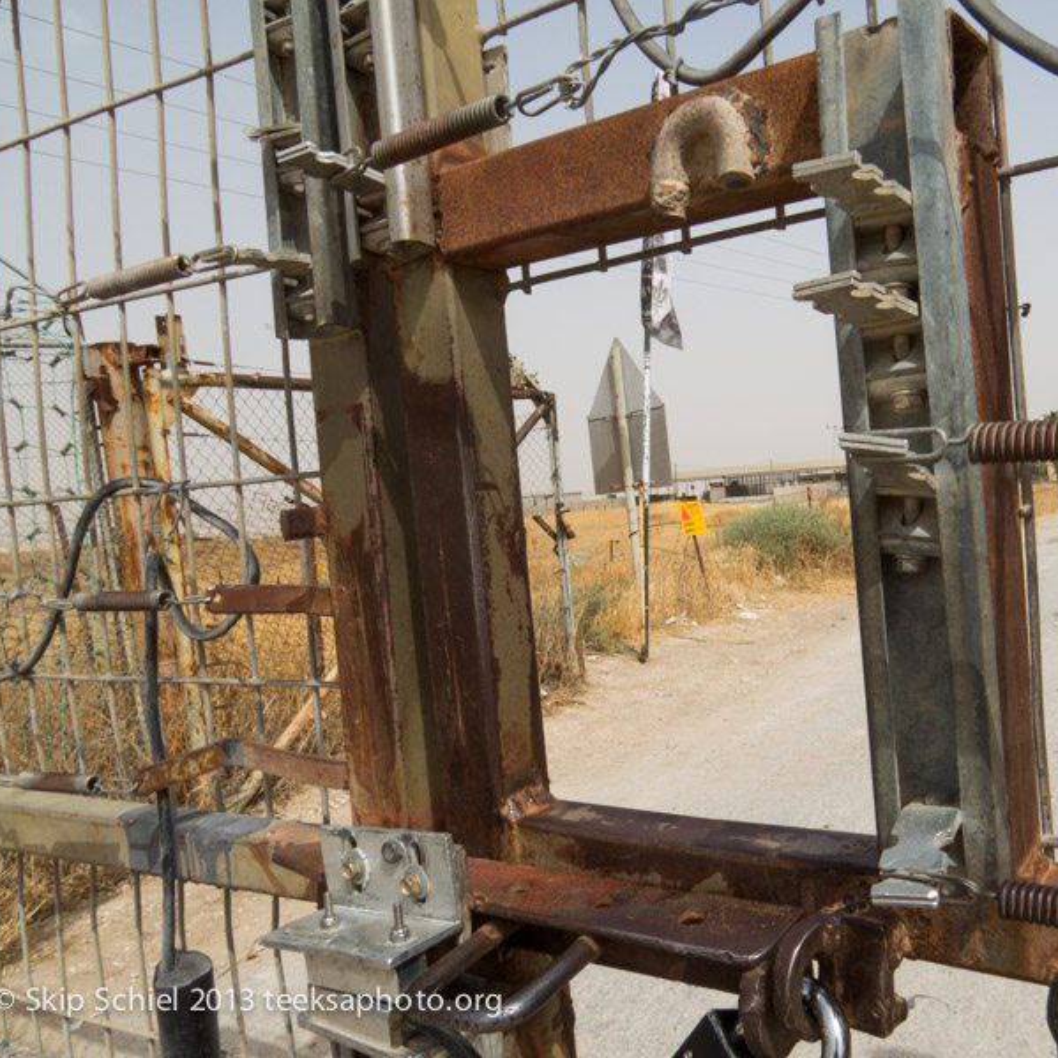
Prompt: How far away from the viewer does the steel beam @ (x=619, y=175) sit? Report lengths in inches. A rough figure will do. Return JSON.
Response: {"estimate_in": 22}

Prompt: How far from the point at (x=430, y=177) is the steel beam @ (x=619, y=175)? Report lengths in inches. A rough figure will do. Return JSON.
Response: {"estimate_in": 5}

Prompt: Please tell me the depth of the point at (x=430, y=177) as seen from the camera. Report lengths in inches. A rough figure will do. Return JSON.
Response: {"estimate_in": 24}

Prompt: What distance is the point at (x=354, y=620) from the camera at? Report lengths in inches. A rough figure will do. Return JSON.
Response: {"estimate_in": 26}

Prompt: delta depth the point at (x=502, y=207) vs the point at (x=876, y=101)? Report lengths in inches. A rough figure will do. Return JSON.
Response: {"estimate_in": 4}

